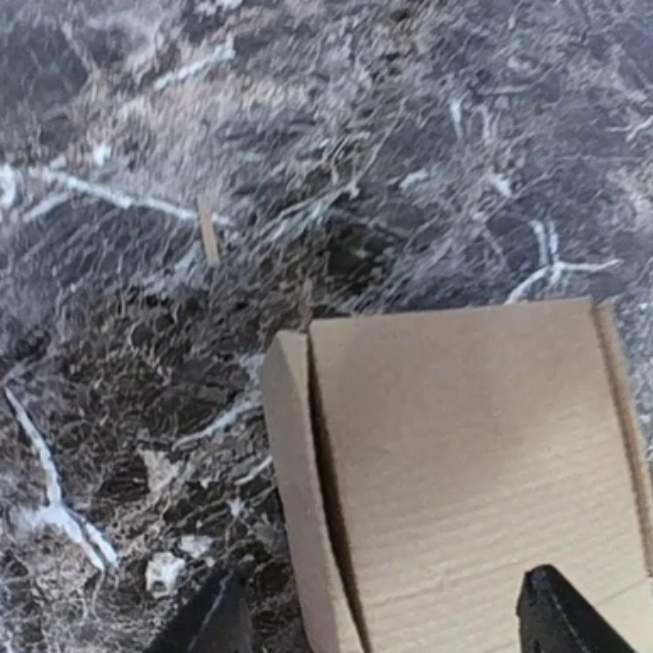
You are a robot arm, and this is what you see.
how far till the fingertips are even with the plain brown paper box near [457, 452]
Looks like 6.3 centimeters.
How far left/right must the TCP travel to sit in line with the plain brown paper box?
From here, 1.9 centimeters right.
